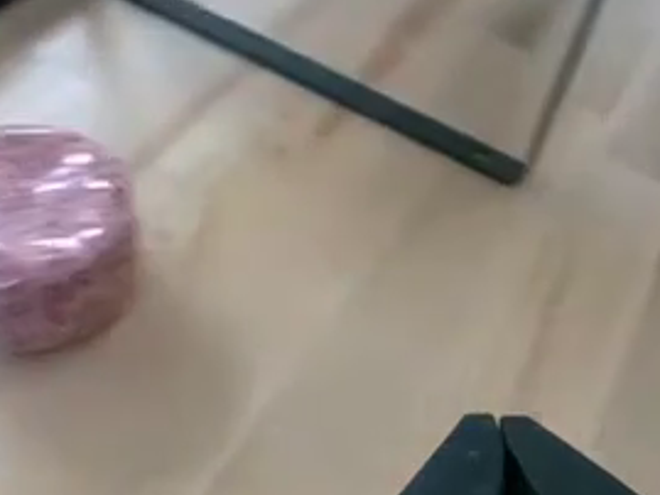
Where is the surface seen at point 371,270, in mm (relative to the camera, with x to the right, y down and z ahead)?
(15, 8, 274)

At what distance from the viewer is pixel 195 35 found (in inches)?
13.70

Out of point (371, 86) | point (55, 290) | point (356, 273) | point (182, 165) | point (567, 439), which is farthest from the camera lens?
point (371, 86)

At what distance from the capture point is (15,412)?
228 millimetres

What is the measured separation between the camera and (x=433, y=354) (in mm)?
253

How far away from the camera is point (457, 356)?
253mm

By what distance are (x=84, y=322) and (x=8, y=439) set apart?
0.122 ft

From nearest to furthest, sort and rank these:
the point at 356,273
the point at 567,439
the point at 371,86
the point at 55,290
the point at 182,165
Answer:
1. the point at 55,290
2. the point at 567,439
3. the point at 356,273
4. the point at 182,165
5. the point at 371,86

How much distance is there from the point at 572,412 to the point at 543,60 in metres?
0.185

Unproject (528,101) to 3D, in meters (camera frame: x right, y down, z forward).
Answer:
(0.086, -0.063, 0.344)

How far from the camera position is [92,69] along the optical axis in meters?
0.327

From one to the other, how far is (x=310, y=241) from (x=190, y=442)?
85 millimetres

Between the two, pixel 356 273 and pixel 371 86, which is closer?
pixel 356 273

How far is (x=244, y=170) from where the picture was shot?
0.299 metres

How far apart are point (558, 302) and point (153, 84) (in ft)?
0.577

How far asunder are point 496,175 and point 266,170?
88mm

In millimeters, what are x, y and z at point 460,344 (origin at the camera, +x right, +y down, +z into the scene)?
(43, 32, 256)

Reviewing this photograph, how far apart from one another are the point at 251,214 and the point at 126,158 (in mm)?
50

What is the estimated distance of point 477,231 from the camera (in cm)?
29.1

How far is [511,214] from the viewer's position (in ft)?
0.979

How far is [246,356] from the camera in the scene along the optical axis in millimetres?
246

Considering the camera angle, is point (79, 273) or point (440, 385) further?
point (440, 385)

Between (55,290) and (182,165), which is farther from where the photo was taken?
(182,165)
